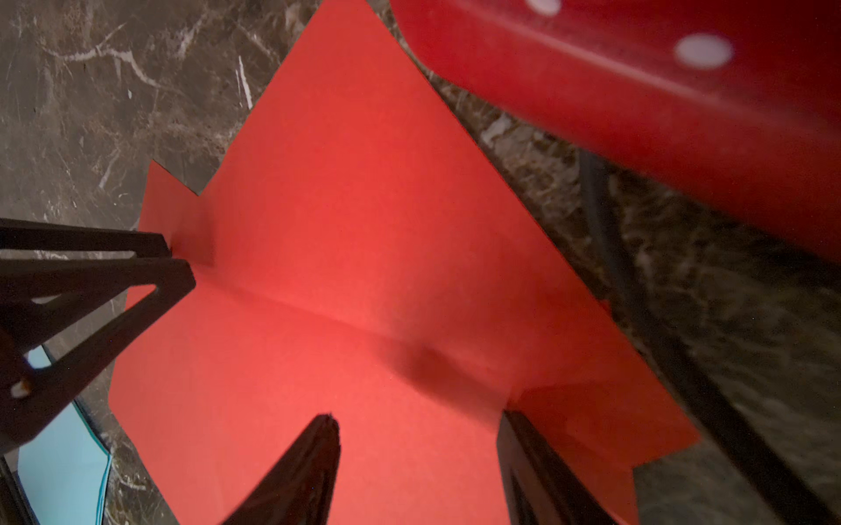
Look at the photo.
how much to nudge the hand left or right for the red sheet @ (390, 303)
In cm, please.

left by 1.2

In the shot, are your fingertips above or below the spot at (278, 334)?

below

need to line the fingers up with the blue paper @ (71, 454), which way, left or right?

left

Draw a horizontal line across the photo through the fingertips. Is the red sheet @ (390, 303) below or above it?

above

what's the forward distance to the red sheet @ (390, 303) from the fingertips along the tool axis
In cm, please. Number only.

3.3

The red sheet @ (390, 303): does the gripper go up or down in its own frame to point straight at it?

up

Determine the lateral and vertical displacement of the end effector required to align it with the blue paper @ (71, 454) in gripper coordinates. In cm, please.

left by 31.7, down by 17.8

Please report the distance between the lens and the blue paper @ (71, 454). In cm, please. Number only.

26.7

